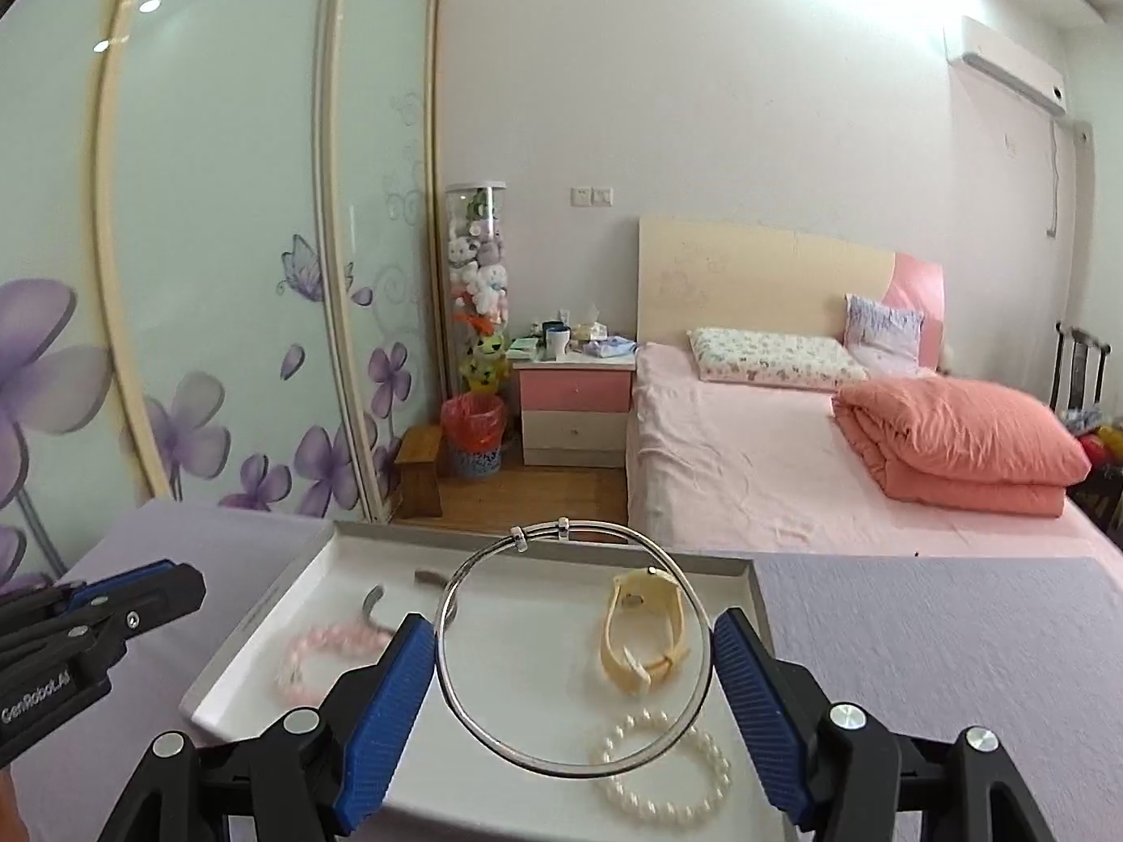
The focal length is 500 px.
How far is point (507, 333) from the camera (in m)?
2.061
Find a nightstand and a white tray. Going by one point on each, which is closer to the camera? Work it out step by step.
Nightstand: pixel (574, 402), depth ~ 193.5 cm
White tray: pixel (525, 632), depth ~ 31.5 cm
Comparison: 31.5 < 193.5
Answer: white tray
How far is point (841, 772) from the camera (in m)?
0.061
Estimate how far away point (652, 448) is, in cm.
129.5
